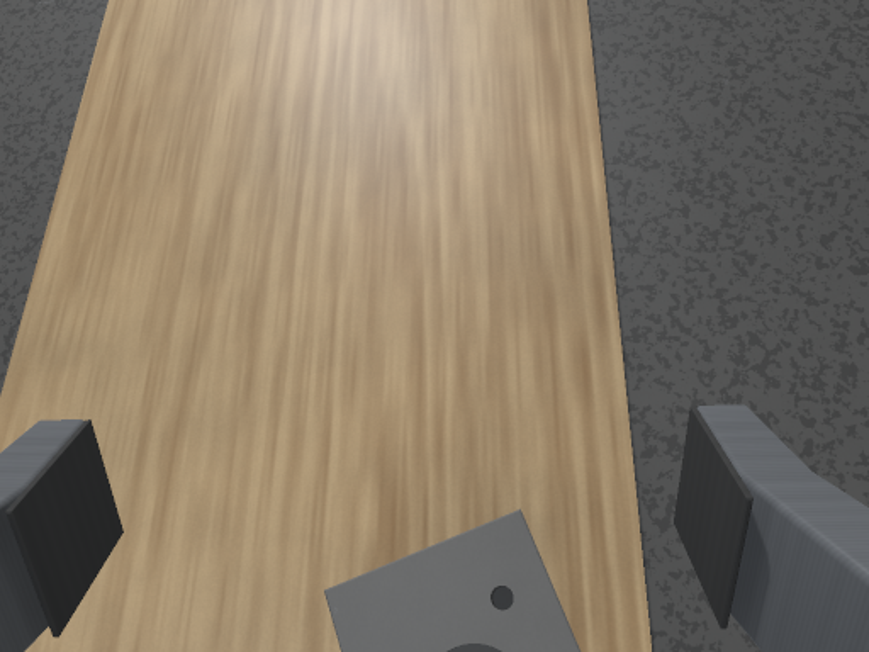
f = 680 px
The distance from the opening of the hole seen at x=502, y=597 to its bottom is 0.9 centimeters.
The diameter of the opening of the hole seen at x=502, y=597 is 0.6 centimeters.
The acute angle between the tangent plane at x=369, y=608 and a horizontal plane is 0 degrees.
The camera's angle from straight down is 24 degrees.
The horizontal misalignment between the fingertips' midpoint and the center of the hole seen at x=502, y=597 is 1.9 centimeters.
